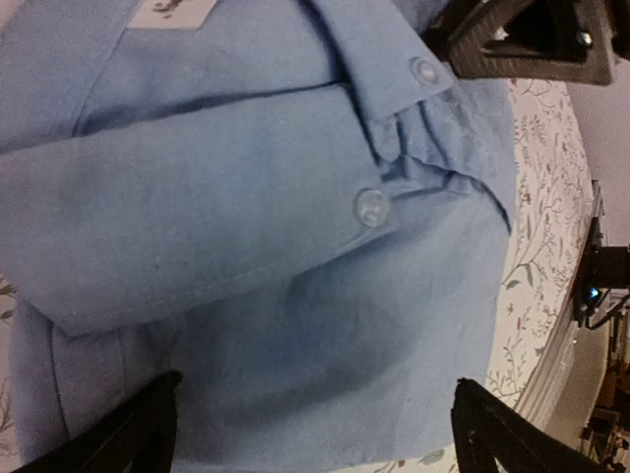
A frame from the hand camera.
* **the spot at pixel (500, 59) z-depth:** 10.9 centimetres
* **the spot at pixel (576, 251) distance from lens:** 34.9 centimetres
* **the spot at pixel (576, 251) to the spot at pixel (186, 193) straight line:** 46.7 centimetres
* **shallower of the spot at pixel (543, 209) and the spot at pixel (71, 173):** the spot at pixel (71, 173)
* **less depth (the spot at pixel (313, 76) vs the spot at pixel (570, 391)):** the spot at pixel (313, 76)
